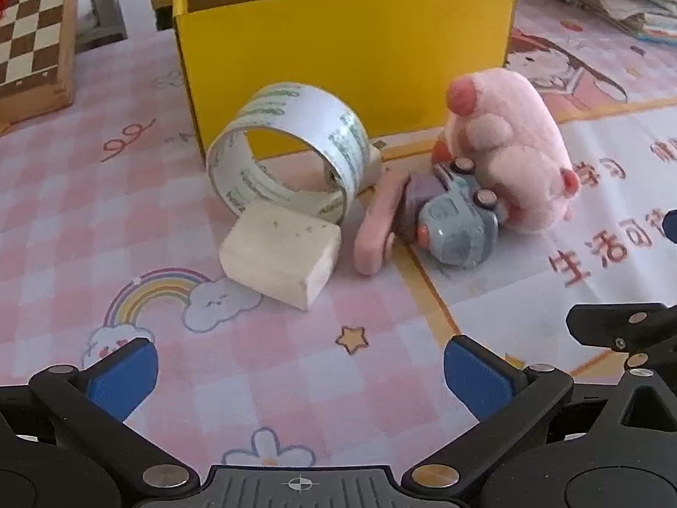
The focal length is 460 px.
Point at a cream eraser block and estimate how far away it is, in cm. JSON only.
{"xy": [279, 251], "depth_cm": 22.9}
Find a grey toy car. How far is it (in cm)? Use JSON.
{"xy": [455, 218], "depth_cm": 22.8}
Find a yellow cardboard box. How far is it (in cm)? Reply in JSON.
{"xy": [344, 51], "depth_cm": 27.9}
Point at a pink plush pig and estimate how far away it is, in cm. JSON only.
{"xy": [511, 145], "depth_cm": 24.0}
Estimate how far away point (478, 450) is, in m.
0.07
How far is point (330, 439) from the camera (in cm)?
18.8
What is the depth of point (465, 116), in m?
0.25
